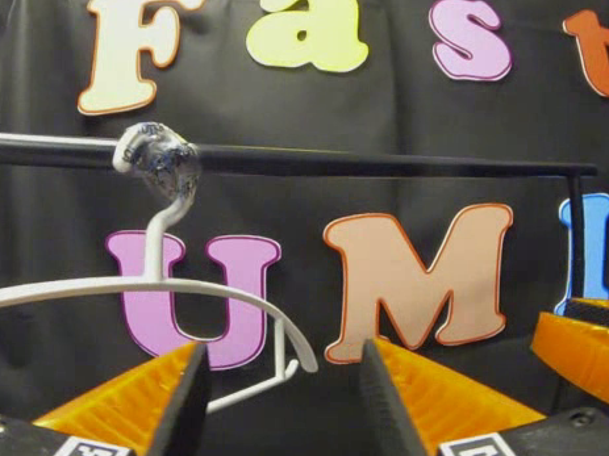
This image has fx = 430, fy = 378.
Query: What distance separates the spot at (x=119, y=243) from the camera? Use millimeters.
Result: 669 mm
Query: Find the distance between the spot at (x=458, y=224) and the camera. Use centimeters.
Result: 69 cm
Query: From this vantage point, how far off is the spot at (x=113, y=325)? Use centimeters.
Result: 67 cm
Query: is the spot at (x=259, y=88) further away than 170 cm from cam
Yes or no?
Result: no
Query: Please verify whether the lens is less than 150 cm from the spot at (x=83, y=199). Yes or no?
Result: yes
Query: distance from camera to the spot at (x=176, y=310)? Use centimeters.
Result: 69 cm
